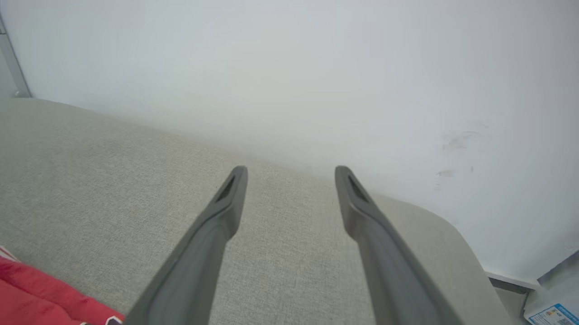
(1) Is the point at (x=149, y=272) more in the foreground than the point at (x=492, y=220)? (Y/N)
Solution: Y.
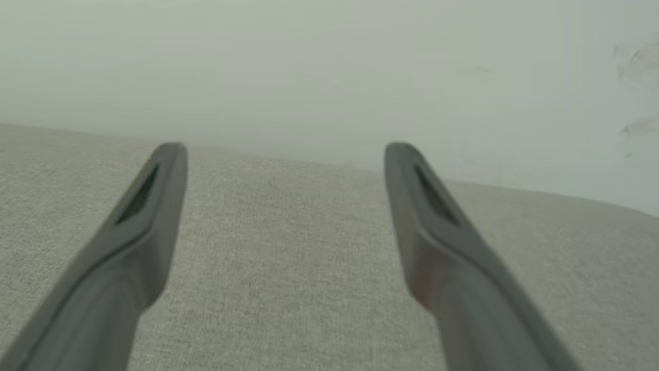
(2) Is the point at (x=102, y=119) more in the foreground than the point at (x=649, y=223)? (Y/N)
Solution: N.
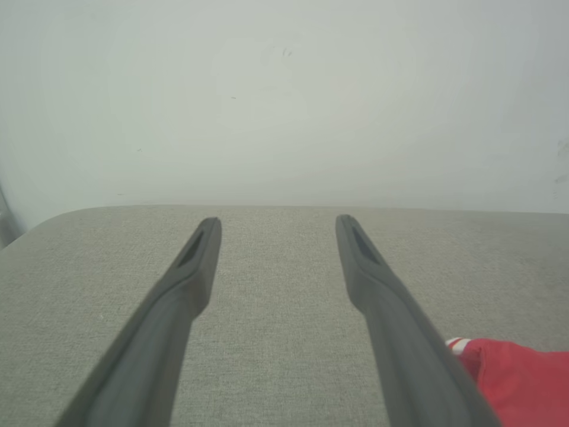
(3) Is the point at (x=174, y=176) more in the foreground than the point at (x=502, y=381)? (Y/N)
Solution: N.
